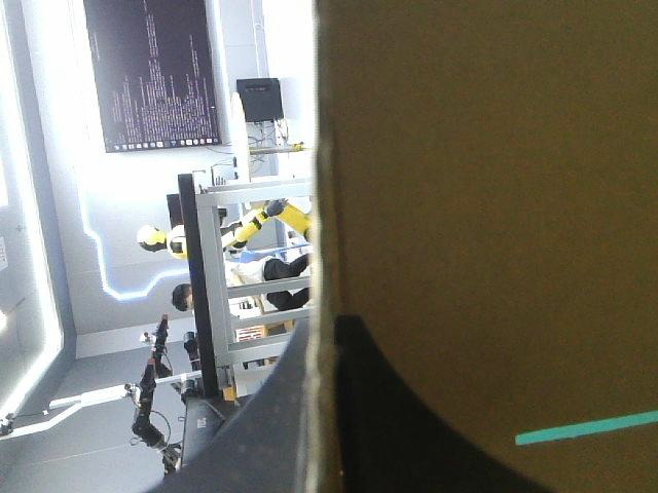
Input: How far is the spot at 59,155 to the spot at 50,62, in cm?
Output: 88.5 cm.
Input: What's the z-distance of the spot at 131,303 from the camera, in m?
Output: 5.448 m.
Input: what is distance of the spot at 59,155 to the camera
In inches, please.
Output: 198.2 in.
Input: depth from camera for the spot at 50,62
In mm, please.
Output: 4890 mm.
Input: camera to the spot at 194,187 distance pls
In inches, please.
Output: 60.5 in.
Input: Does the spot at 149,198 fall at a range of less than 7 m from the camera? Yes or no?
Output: Yes.
